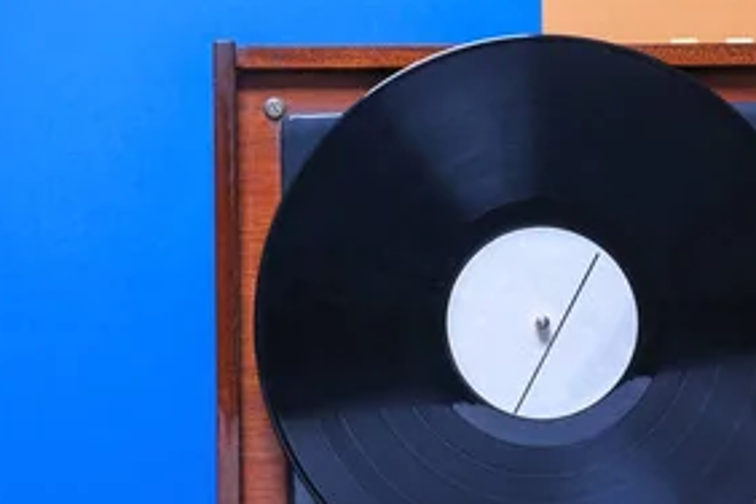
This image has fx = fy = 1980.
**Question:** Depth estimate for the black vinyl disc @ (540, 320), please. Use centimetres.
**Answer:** Approx. 104.3 centimetres.

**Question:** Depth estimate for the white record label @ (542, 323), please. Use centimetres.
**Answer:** Approx. 104.4 centimetres.

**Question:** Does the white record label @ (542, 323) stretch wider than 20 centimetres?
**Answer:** No.

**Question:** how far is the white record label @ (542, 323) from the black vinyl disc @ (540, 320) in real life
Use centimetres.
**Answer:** Approx. 0.2 centimetres.

